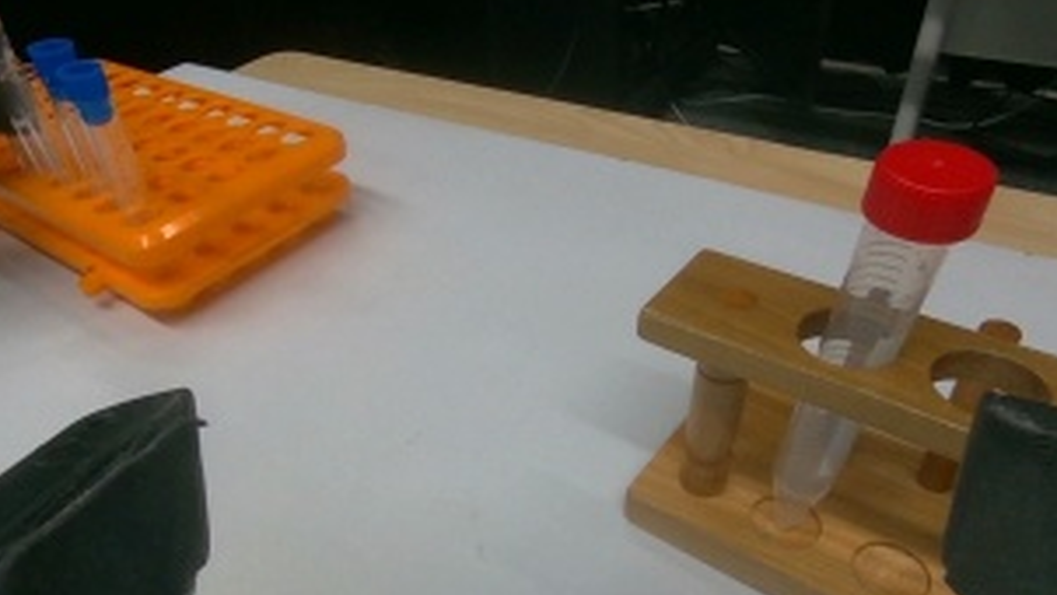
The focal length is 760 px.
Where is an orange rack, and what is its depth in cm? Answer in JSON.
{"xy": [246, 183], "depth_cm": 34.3}
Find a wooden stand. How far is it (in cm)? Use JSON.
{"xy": [848, 565], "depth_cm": 20.9}
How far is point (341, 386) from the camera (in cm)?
30.6
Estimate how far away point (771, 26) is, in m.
1.70
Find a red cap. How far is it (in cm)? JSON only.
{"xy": [932, 180], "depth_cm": 13.7}
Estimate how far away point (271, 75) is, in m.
0.63
